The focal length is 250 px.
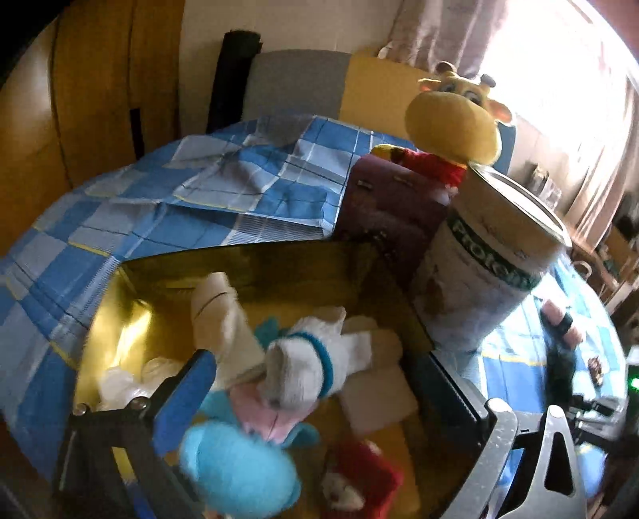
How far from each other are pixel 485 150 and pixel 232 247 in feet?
0.891

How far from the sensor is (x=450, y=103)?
16.5cm

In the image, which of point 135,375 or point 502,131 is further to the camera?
point 502,131

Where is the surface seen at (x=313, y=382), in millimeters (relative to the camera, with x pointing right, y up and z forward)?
(-2, -60, 133)

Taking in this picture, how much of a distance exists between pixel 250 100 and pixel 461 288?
966 mm

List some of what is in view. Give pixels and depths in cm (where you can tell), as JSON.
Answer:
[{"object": "teal band", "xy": [325, 363]}, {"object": "maroon box", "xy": [391, 208], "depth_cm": 23.2}, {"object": "gold-lined box", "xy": [120, 319], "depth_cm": 18.7}, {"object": "blue plush", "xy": [236, 471], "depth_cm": 8.8}]

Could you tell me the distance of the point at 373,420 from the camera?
160 millimetres

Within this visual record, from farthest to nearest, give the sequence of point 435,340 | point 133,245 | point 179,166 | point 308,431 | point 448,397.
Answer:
point 179,166 > point 133,245 > point 435,340 > point 308,431 > point 448,397

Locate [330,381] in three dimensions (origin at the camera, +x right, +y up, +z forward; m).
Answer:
(0.008, -0.063, 0.141)

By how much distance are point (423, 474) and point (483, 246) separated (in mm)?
192

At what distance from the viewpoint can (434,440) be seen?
0.155m

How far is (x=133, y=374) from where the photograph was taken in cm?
17.0

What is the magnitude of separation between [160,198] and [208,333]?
1.155ft

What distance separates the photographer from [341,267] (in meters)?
0.260

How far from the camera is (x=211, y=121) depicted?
848mm

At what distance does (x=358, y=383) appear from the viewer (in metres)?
0.177

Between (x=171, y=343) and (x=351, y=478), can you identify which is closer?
(x=351, y=478)

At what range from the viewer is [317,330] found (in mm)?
155
